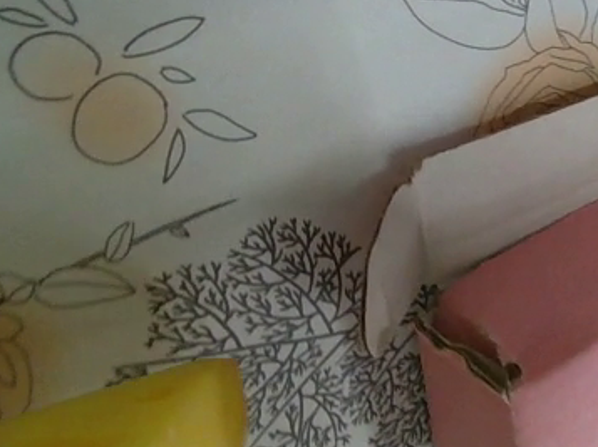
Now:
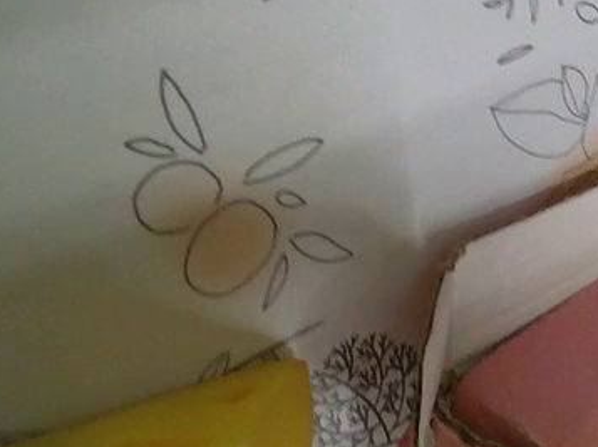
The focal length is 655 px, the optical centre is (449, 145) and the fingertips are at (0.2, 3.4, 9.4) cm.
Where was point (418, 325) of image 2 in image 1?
[353, 218]
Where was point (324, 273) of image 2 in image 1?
[227, 152]
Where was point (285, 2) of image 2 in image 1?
out of view
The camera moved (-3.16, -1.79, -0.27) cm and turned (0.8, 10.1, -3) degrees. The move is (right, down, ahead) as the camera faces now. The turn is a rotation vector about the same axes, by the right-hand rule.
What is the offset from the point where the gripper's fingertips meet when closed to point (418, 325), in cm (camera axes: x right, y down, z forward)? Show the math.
Match in image 1: (353, 218)
Lens distortion: small
With the camera's turn undone = (353, 218) rotated by (-0.8, -10.1, 3) degrees = (226, 222)
Disparity in x = 226 − 418 = -192 px
Pixels from centre = 226 − 449 = -223 px
Depth = (focal length × move right − pixels from centre × move ahead) ÷ disparity = (655 × (-3.16) − (-223) × (-0.27)) ÷ (-192) = (-2069.8 − 60.21) ÷ (-192) = -2130.01 ÷ (-192) = 11.1 cm
Right of the camera = (x − centre x) × depth ÷ focal length = (418 − 449) × 11.1 ÷ 655 = -0.5 cm
Down from the camera = (y − centre y) × depth ÷ focal length = (325 − 145) × 11.1 ÷ 655 = 3.1 cm
From the fingertips = (right, down, depth) − fingertips = (-0.5, 3.1, 11.1) − (0.2, 3.4, 9.4) = (-0.7, -0.3, 1.7) cm
If I closed now, would that point be between the fingertips? no
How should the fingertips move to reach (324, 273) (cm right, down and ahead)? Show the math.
Match in image 1: (227, 152)
Lens distortion: small
With the camera's turn undone = (227, 152) rotated by (-0.8, -10.1, 3) degrees = (88, 146)
Disparity in x = 88 − 324 = -236 px
Pixels from centre = 88 − 449 = -361 px
Depth = (focal length × move right − pixels from centre × move ahead) ÷ disparity = (655 × (-3.16) − (-361) × (-0.27)) ÷ (-236) = (-2069.8 − 97.47) ÷ (-236) = -2167.27 ÷ (-236) = 9.2 cm
Right of the camera = (x − centre x) × depth ÷ focal length = (324 − 449) × 9.2 ÷ 655 = -1.8 cm
Down from the camera = (y − centre y) × depth ÷ focal length = (273 − 145) × 9.2 ÷ 655 = 1.8 cm
From the fingertips = (right, down, depth) − fingertips = (-1.8, 1.8, 9.2) − (0.2, 3.4, 9.4) = (-2.0, -1.6, -0.2) cm
If I closed now, would that point be between the fingertips? maybe
